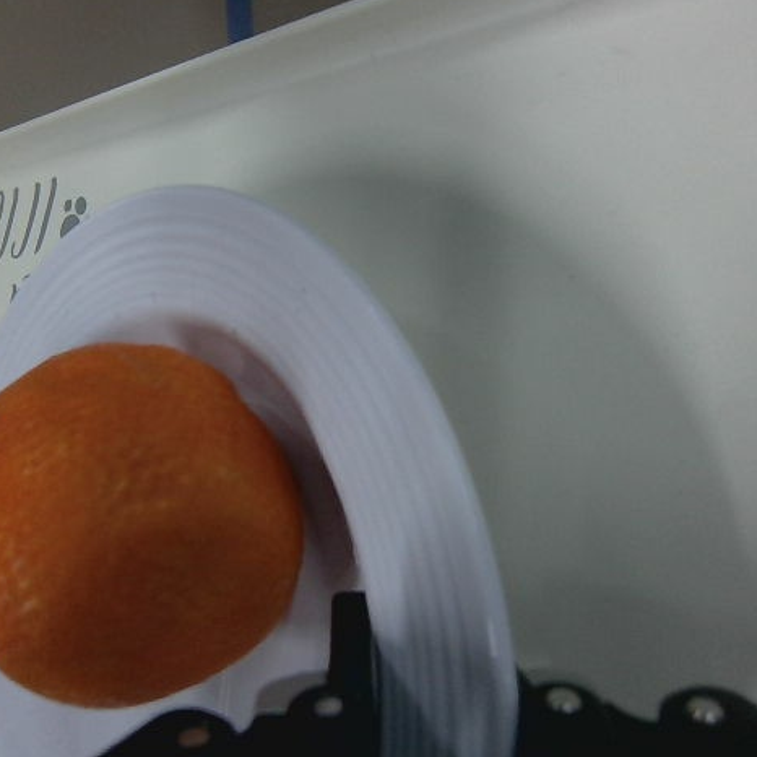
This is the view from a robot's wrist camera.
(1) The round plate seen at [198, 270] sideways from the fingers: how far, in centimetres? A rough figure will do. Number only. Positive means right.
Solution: -4
